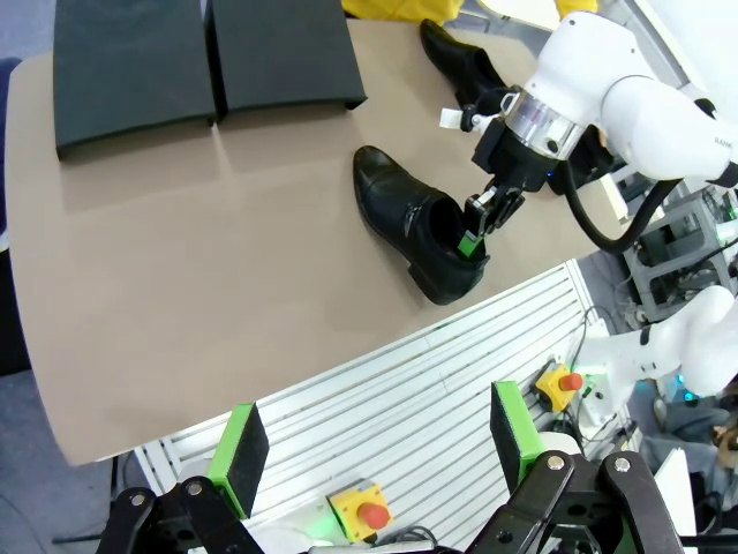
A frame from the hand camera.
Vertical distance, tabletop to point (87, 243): 0.000 meters.
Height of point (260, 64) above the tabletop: 0.076 meters.
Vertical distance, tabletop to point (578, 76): 0.337 meters.
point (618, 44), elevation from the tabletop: 0.393 meters.
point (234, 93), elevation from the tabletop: 0.067 meters.
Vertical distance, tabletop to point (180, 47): 0.088 meters.
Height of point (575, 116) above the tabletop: 0.304 meters.
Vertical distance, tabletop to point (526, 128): 0.255 meters.
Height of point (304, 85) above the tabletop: 0.068 meters.
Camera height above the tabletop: 0.507 meters.
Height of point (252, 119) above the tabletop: 0.000 meters.
